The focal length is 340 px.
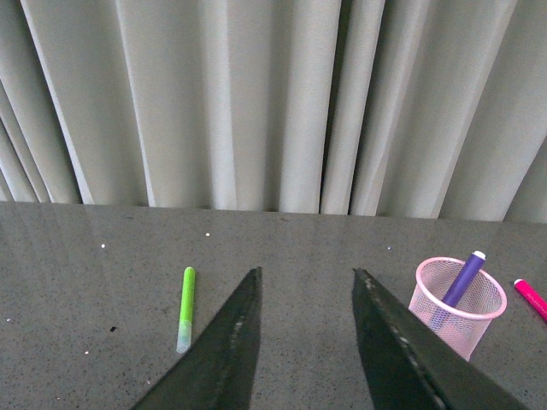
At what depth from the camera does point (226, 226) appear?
0.615 m

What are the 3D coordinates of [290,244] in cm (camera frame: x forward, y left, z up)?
(57.8, -2.8, -5.9)

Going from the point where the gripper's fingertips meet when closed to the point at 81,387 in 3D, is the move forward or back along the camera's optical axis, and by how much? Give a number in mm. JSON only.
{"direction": "forward", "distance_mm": 243}

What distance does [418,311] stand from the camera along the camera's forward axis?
0.382 meters

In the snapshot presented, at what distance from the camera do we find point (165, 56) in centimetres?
52.3

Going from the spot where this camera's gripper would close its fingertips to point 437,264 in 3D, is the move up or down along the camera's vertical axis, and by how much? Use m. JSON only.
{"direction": "down", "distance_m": 0.043}

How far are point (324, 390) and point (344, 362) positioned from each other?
0.045 metres

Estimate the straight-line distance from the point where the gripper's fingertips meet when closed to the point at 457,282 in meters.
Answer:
0.356

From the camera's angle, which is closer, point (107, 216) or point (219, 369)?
point (219, 369)

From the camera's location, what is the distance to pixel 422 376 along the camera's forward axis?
6.2 centimetres

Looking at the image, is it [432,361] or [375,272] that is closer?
[432,361]

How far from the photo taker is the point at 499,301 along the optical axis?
359mm

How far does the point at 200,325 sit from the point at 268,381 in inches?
4.37

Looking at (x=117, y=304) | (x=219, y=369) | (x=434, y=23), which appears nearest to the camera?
(x=219, y=369)

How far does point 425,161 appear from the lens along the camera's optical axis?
629 mm

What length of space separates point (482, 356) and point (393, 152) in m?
0.355

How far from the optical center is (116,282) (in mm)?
479

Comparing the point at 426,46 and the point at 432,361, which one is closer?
the point at 432,361

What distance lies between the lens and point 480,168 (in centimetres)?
64.5

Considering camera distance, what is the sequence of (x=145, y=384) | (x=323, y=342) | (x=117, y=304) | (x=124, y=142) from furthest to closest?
1. (x=124, y=142)
2. (x=117, y=304)
3. (x=323, y=342)
4. (x=145, y=384)

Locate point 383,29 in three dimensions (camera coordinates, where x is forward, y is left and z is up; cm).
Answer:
(50.3, -16.3, 26.8)

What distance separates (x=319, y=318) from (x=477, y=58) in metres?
0.450

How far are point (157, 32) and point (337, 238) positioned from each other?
434 millimetres

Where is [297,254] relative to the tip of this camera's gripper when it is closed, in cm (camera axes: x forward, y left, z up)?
(45.4, -3.1, -5.2)

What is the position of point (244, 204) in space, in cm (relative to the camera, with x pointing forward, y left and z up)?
(66.1, 5.7, 1.0)

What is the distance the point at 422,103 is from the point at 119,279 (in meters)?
0.564

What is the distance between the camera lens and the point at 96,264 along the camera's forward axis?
51.2cm
